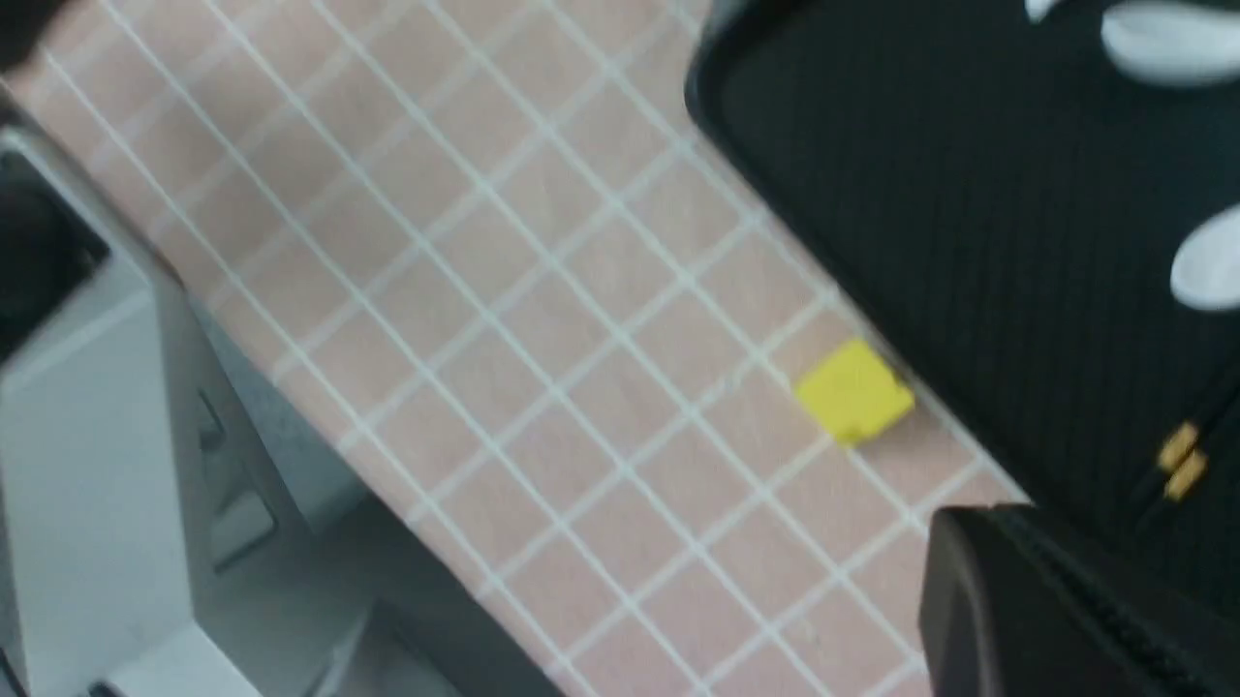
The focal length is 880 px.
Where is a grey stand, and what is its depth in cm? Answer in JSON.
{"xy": [87, 407], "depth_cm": 45.4}
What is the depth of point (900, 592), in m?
0.382
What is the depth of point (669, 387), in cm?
40.2
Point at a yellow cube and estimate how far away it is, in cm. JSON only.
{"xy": [852, 392], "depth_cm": 35.1}
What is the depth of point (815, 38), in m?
0.393
